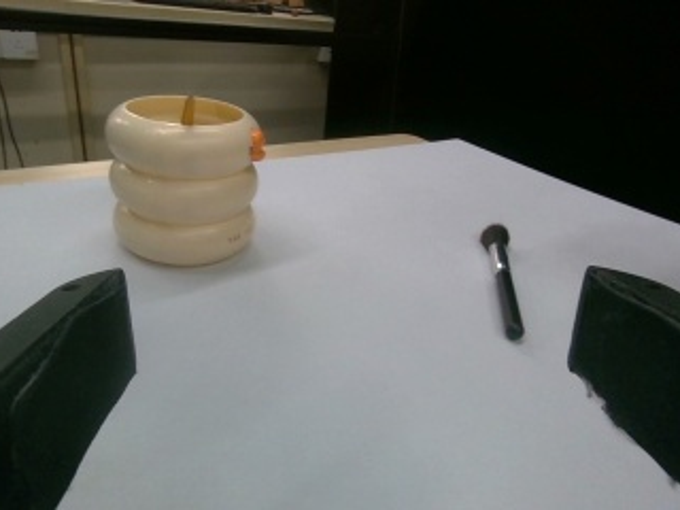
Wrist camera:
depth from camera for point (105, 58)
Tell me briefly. The camera sees point (105, 58) at a depth of 4.4 feet.
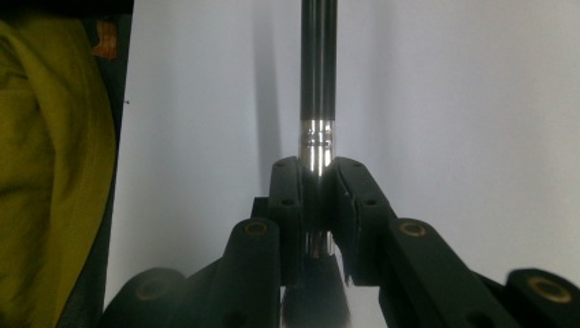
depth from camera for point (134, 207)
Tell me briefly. The camera sees point (134, 207) at a depth of 0.5 feet.
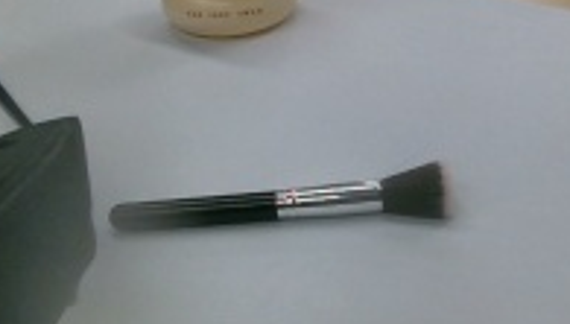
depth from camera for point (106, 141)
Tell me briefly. The camera sees point (106, 141) at a depth of 1.2 feet.
